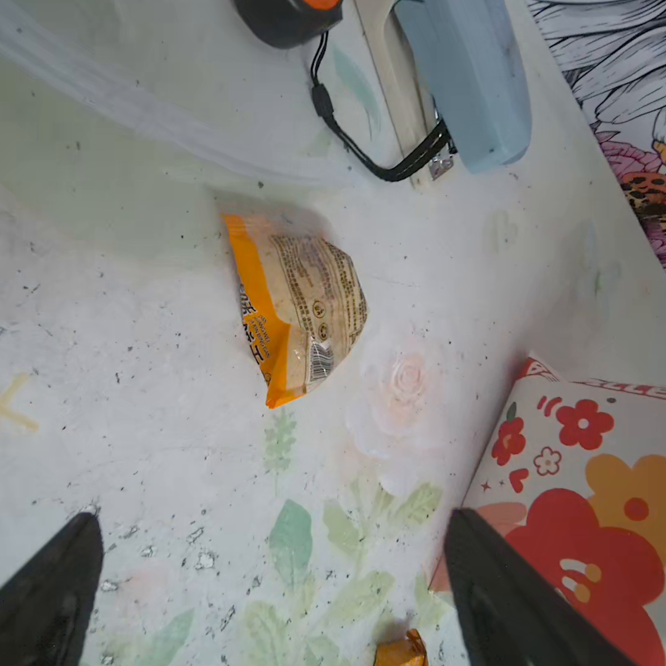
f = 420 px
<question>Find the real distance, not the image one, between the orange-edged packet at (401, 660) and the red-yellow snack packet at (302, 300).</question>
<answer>25.1 cm</answer>
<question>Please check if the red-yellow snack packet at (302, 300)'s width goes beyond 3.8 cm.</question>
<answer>Yes</answer>
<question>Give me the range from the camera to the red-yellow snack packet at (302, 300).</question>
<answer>20.6 cm</answer>
